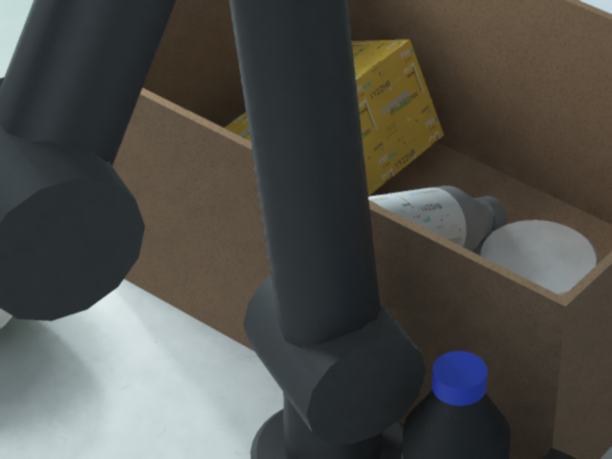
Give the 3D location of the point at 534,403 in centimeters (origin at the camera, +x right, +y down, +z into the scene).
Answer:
(13.4, 10.2, 132.8)

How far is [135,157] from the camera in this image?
1.460m

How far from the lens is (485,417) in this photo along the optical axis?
49.18 inches

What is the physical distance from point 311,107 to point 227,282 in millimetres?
332

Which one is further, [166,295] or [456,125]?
[456,125]

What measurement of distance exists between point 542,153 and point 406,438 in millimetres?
382

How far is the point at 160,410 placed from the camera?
4.741 feet

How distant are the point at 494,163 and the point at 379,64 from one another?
126 millimetres

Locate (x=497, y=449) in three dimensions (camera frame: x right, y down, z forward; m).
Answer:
(0.107, 0.123, 1.256)

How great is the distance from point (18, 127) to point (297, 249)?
27.1 centimetres

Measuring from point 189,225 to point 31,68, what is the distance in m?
0.479

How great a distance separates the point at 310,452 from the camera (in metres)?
1.334

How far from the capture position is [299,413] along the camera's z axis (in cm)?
129.3

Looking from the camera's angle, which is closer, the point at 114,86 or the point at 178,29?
the point at 114,86

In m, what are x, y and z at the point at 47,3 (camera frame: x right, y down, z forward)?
(-0.114, -0.100, 0.992)

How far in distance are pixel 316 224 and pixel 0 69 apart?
1759 mm

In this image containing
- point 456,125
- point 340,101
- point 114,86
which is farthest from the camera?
point 456,125

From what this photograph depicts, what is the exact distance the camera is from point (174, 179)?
1445 millimetres

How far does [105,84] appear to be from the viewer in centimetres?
98.9

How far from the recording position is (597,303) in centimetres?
130.1

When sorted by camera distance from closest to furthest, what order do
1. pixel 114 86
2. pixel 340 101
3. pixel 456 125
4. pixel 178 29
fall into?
pixel 114 86, pixel 340 101, pixel 178 29, pixel 456 125

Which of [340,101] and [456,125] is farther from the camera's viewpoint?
[456,125]

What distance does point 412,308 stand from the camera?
135.5 centimetres
